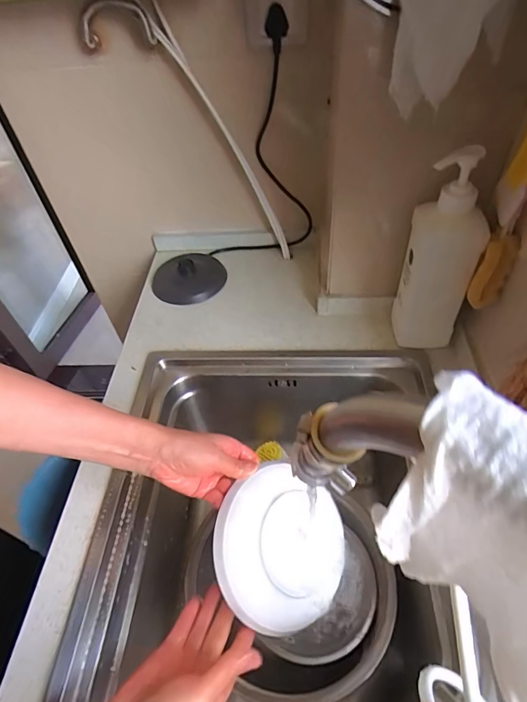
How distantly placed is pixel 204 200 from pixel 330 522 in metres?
0.589

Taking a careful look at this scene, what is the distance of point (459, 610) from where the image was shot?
31.9 centimetres

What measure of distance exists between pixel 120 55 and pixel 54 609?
0.716 meters

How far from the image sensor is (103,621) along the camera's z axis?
1.431ft

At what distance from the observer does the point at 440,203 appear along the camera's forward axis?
49.4 cm

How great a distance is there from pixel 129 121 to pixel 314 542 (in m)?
0.687

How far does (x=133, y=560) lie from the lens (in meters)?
0.497

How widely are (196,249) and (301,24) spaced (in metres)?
0.406

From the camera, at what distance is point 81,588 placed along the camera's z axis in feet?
1.478

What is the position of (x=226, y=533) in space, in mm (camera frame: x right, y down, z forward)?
(-37, 185, 414)

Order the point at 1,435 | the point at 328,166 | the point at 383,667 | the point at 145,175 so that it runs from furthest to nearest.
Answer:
the point at 328,166, the point at 145,175, the point at 383,667, the point at 1,435

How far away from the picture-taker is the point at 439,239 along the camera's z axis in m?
0.513

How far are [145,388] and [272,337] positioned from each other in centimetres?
21.8

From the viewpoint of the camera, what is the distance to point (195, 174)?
724 mm

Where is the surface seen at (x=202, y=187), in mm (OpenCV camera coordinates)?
(-111, -297, 739)

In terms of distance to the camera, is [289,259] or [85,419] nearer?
[85,419]

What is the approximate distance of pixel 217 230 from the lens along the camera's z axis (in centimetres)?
79.8

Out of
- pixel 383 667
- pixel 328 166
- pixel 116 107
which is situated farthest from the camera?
pixel 328 166

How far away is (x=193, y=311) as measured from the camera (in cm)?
71.1

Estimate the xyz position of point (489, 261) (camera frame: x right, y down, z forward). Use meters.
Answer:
(0.270, -0.107, 0.487)

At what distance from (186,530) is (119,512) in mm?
199

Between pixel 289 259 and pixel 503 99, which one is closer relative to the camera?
pixel 503 99

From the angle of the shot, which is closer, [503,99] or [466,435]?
[466,435]
